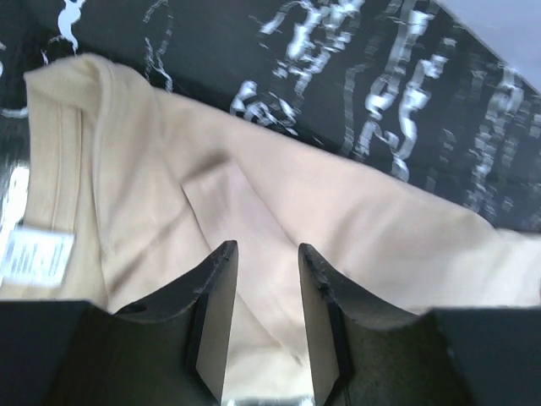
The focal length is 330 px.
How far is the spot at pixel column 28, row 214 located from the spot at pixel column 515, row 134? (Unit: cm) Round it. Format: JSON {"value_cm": 47}
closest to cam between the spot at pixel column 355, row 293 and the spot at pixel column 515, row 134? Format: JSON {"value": "spot at pixel column 355, row 293"}
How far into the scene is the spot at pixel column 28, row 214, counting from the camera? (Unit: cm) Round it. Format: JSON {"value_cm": 18}
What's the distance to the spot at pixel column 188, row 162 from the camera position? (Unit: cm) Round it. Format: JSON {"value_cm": 22}
